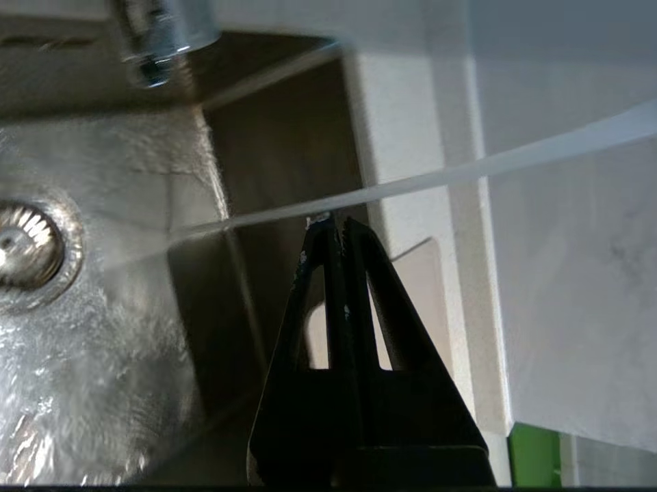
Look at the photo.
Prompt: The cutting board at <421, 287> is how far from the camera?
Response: 50.5 centimetres

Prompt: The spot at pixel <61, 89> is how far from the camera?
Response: 33.7 centimetres

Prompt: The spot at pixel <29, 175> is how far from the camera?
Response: 38.5 centimetres

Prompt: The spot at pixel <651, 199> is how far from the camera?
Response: 48.9 centimetres

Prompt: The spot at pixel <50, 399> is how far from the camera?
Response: 39.0 centimetres

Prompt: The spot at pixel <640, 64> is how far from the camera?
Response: 45.3 centimetres

